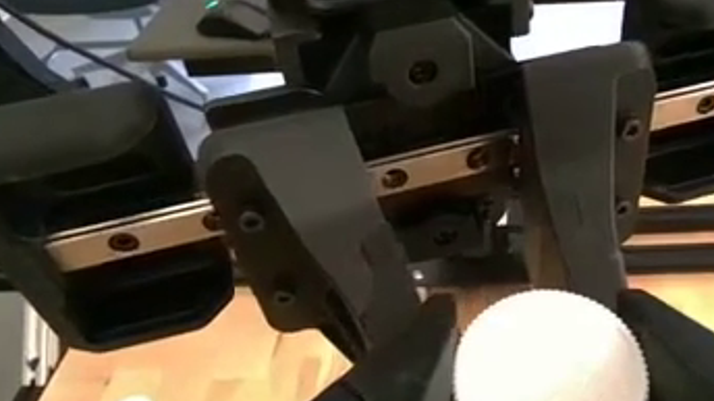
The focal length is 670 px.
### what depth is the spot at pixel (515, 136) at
roughly 14.4 cm

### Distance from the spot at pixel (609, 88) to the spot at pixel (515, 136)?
roughly 2.2 cm

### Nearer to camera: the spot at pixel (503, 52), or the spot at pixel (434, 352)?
the spot at pixel (434, 352)

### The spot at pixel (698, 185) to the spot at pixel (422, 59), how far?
roughly 8.0 cm

